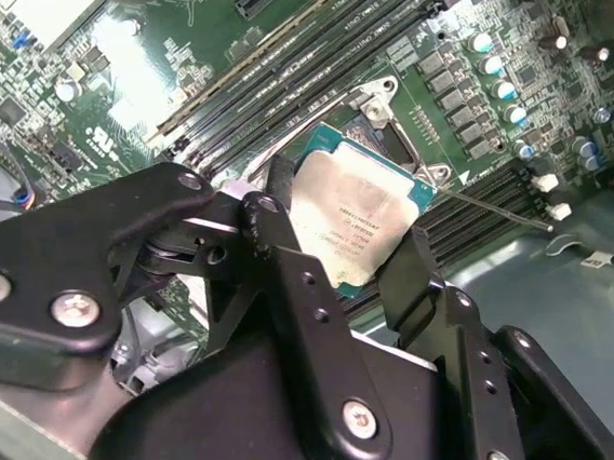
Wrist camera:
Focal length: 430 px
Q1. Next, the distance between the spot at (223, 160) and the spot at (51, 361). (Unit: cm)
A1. Roughly 18.2 cm in a straight line.

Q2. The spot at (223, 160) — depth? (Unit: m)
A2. The depth is 0.229 m.

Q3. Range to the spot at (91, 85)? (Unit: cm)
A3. About 21.3 cm.

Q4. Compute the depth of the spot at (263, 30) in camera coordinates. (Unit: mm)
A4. 202 mm or so.

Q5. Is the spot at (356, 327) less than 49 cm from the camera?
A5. yes

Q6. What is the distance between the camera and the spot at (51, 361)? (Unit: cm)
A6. Looks like 5.5 cm.

